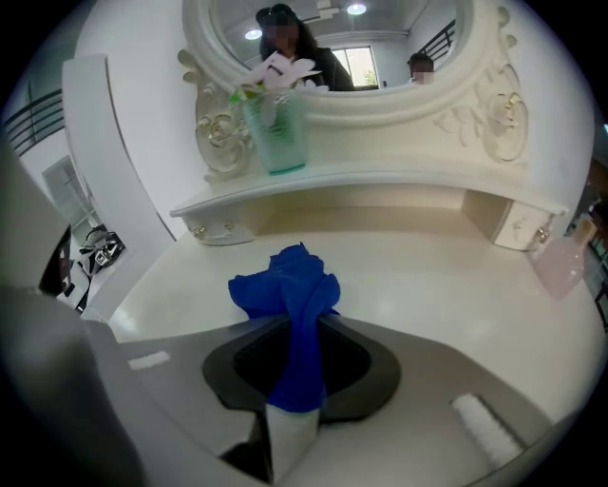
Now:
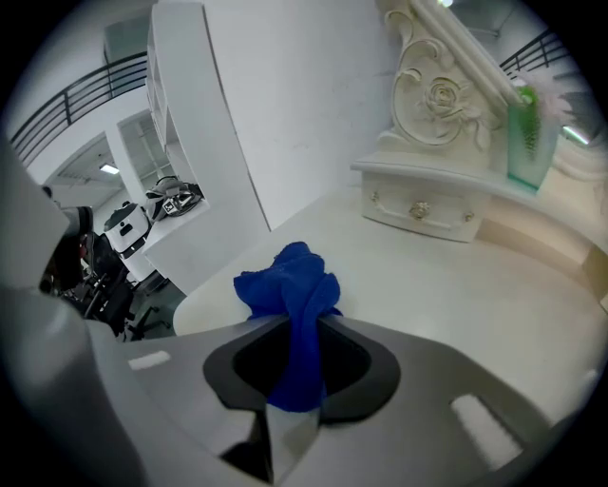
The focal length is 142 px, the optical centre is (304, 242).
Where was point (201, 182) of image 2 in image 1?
[119, 231]
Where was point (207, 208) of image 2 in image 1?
[129, 253]
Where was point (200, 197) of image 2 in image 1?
[122, 244]
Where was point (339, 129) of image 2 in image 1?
[193, 172]
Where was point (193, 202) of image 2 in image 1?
[119, 249]
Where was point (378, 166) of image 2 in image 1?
[174, 212]
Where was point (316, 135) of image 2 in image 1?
[184, 178]
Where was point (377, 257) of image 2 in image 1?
[185, 268]
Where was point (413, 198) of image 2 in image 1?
[196, 225]
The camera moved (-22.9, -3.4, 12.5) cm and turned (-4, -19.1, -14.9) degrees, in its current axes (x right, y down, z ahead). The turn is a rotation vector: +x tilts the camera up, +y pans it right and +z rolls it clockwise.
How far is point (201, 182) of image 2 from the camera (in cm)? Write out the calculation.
Same point in image 1: (119, 231)
Lens distortion: too large to triangulate
Depth ≈ 50.4 cm
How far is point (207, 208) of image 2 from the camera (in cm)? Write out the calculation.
Same point in image 1: (129, 253)
Lens distortion: too large to triangulate
Depth ≈ 56.4 cm
